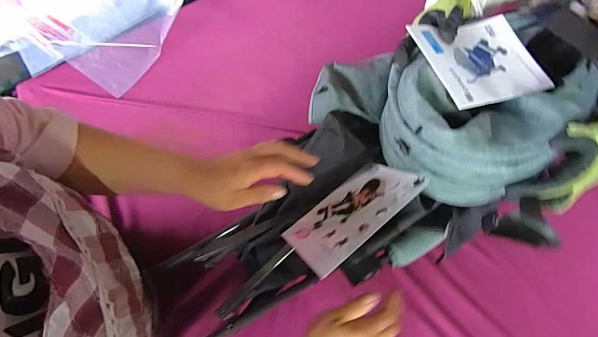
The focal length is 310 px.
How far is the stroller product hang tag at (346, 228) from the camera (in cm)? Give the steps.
Endpoints: (309, 267), (415, 173)
Physical size ≈ 20.6 cm
Size in pixels = √((415 − 309)² + (267 − 173)²) = 142 px
Distance from the camera = focal length × physical size ÷ size in pixels = 310 × 20.6 ÷ 142 = 45.0 cm
